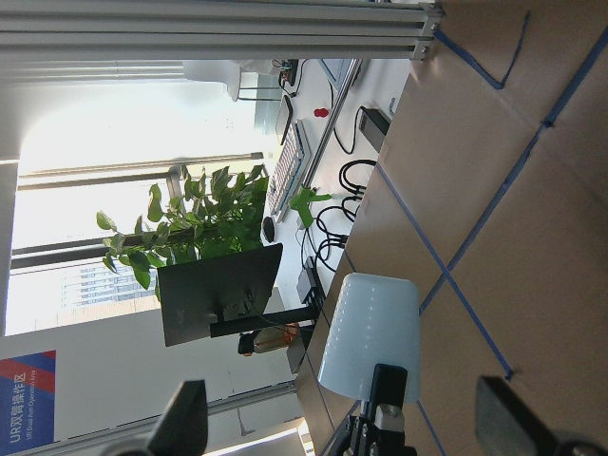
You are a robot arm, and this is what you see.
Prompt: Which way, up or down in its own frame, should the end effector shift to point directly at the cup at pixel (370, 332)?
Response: Shift down.

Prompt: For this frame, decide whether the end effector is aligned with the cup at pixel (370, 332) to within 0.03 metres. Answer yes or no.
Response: No

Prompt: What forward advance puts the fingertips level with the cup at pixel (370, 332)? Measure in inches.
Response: I'd say 6.0 inches.

